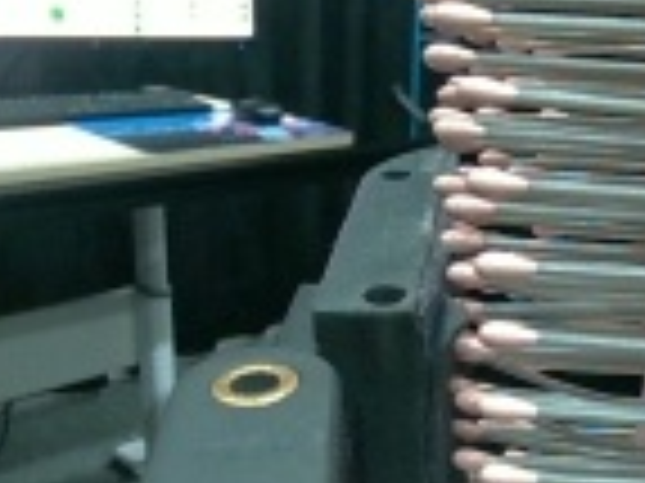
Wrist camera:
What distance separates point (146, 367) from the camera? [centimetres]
Approximately 188.8 cm
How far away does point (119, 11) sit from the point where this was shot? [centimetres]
Approximately 176.0 cm
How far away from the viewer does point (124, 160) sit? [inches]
Approximately 51.7 in
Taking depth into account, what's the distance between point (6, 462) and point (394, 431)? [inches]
Approximately 83.4 in
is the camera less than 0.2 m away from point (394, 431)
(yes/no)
Yes
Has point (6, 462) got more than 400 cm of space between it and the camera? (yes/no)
No
